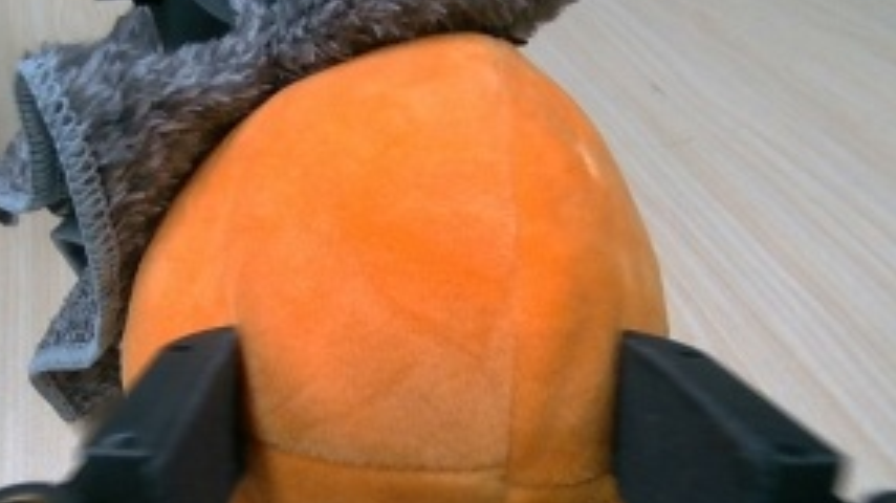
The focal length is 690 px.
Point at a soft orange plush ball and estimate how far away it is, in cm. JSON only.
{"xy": [400, 231], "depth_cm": 8.5}
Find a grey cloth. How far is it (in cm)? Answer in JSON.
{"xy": [133, 105], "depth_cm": 12.0}
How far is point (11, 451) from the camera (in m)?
0.211
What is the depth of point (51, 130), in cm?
12.2
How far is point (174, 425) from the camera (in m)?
0.069
